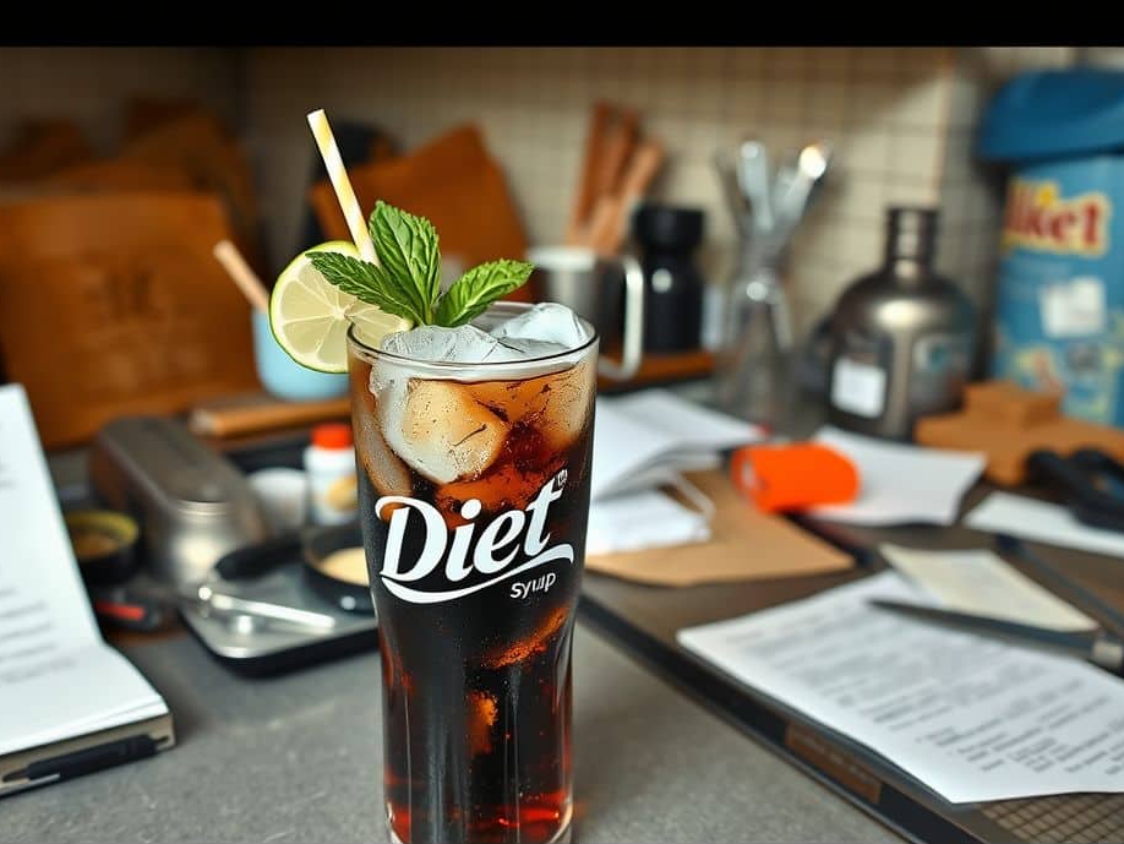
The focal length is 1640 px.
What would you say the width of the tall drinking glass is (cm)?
6.3 cm.
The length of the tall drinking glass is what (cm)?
15.8 cm.
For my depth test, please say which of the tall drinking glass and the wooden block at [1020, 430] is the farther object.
The wooden block.
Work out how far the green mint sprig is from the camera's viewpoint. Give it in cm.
50.3 cm.
